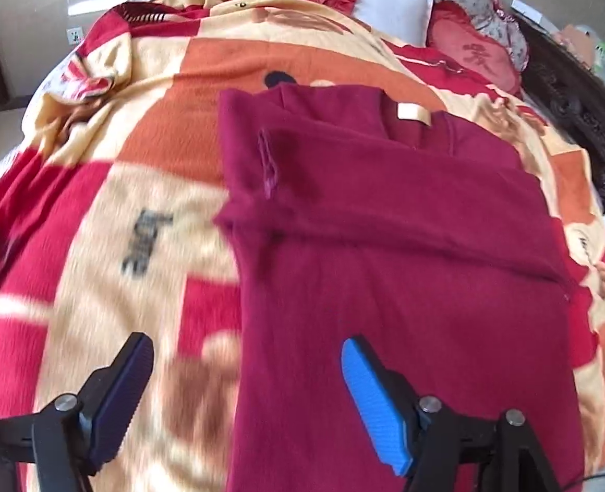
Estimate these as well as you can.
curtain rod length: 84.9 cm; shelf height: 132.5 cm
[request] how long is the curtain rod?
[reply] the curtain rod is 84.9 cm long.
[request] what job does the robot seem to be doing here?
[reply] folding a piece of clothing
[request] Depth of the point at x=349, y=125 from the viewer?
[reply] 31.2 cm
[request] Quick one: depth of the point at x=150, y=404?
[reply] 14.7 cm
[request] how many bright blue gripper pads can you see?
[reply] there's one bright blue pad.
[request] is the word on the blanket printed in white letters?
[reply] no, the letters are dark
